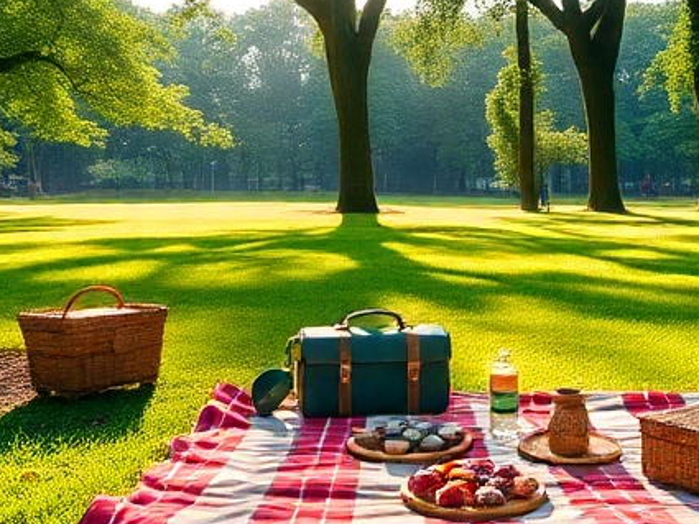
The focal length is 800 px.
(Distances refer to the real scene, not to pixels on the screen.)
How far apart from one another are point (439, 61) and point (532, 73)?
3187 millimetres

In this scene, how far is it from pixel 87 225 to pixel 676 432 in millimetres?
20988

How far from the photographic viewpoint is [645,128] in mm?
62120

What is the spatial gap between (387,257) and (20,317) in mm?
7803

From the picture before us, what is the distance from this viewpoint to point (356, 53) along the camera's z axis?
72.1ft

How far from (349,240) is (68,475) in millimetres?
11981

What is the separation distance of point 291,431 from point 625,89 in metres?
68.7

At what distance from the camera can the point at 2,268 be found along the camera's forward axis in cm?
1257

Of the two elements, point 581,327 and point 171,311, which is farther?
point 171,311

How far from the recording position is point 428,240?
15507mm

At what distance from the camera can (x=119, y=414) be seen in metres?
5.15

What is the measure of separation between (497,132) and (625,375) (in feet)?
91.1

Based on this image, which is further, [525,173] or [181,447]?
[525,173]

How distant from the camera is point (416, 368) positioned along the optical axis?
474 centimetres

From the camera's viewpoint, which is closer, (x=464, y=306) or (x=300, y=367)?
(x=300, y=367)

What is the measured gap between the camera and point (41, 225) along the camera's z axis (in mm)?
22966

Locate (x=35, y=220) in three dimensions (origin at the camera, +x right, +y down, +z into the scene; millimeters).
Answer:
(-8567, -1337, 25451)

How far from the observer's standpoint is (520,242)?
600 inches

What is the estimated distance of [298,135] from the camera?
235 ft

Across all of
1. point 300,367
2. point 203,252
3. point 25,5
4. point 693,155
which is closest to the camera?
point 300,367

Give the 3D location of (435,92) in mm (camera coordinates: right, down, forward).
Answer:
(8006, -14684, 67694)

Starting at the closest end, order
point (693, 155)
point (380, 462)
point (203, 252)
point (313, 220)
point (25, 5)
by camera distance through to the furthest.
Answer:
point (380, 462) < point (203, 252) < point (313, 220) < point (25, 5) < point (693, 155)

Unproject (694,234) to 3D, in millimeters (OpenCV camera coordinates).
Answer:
(7793, -620, 16650)
